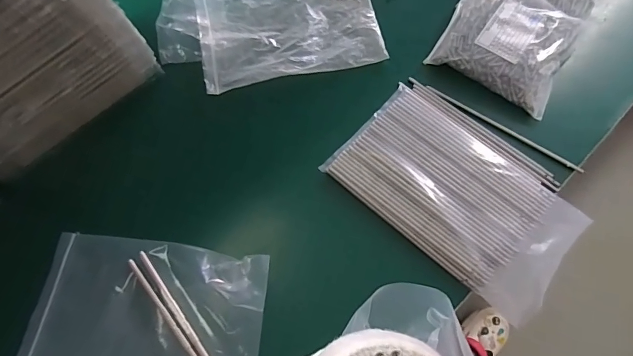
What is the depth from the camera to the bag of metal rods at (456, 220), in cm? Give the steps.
Edge pixels: (369, 117), (557, 269)
Physical size parallel to the image plane ≈ 33.6 cm
Size in pixels = sqrt((557 - 369)^2 + (269 - 117)^2) = 242 px
Focal length ≈ 400 px
Distance from the camera = focal length * physical size / size in pixels = 400 * 33.6 / 242 = 55.5 cm
